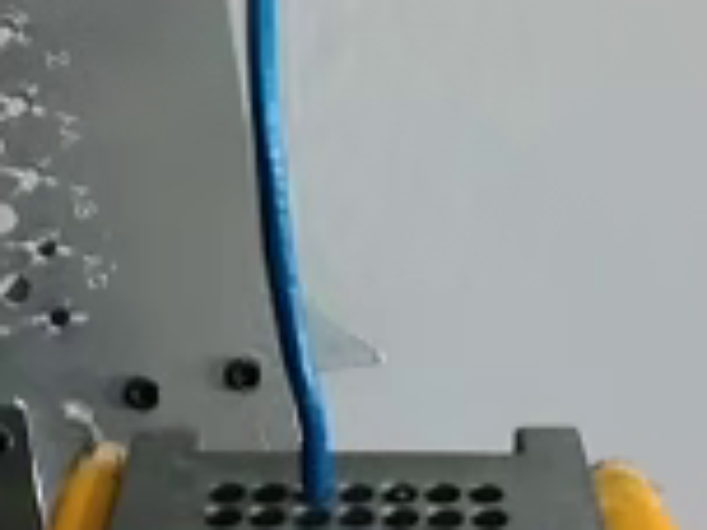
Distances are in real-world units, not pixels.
how far apart the spot at pixel [6, 290] and the spot at pixel [123, 95]
No need to be exact.
Answer:
~0.06 metres.
Report the depth value at the spot at pixel [597, 323]. No need to be exact.
Answer:
~0.44 metres.
depth from camera for the spot at pixel [481, 364]
No need to be exact.
Answer:
~0.43 metres.
From the spot at pixel [76, 188], how far is the spot at pixel [597, 323]? No need to be exact.
Answer:
~0.17 metres.
Is the spot at pixel [6, 290] more distant from the camera than 0.95 metres? (yes/no)
Answer:
No.
I'd like the distance from the camera to the spot at pixel [76, 188]. No need to be exact.
Answer:
~0.39 metres.
